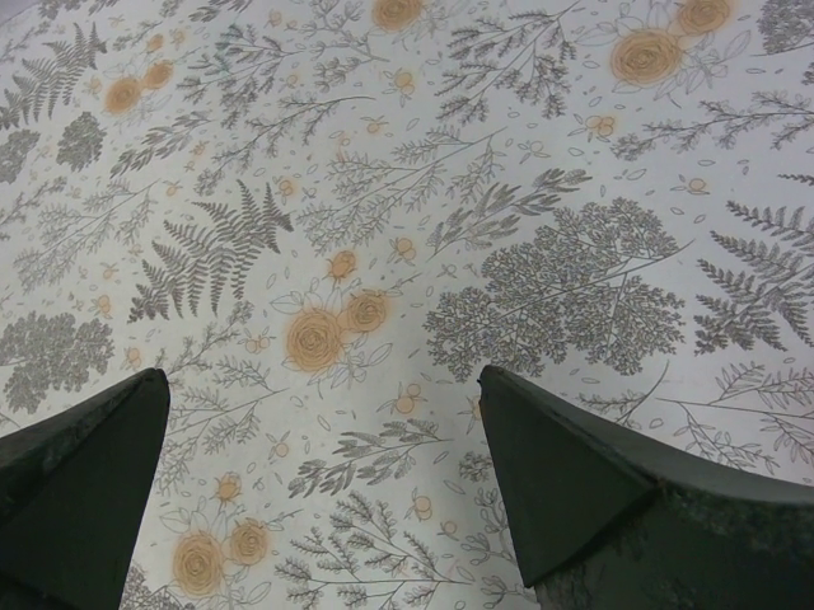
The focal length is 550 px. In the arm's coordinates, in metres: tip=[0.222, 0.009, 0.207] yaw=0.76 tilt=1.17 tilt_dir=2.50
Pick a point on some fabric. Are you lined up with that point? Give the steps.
Fabric: at (555, 170)
Where the gripper would land if lowered vertically: (450, 421)
Offset right in the picture ~ 0.075 m
Offset up in the picture ~ 0.156 m
Picture right, in the arm's axes = (cos(yaw), sin(yaw)) = (cos(0.76), sin(0.76)) = (0.725, 0.689)
Picture up, in the arm's axes = (-sin(yaw), cos(yaw)) = (-0.689, 0.725)
Move = offset right * picture right + offset up * picture up = 0.075 * (0.725, 0.689) + 0.156 * (-0.689, 0.725) = (-0.053, 0.165) m
Goal = tip + move = (0.222, 0.009) + (-0.053, 0.165) = (0.169, 0.174) m
Length of the move = sqrt((-0.053)**2 + 0.165**2) = 0.173 m
Lined up (within 0.02 m)? 0.173 >= 0.02, so no
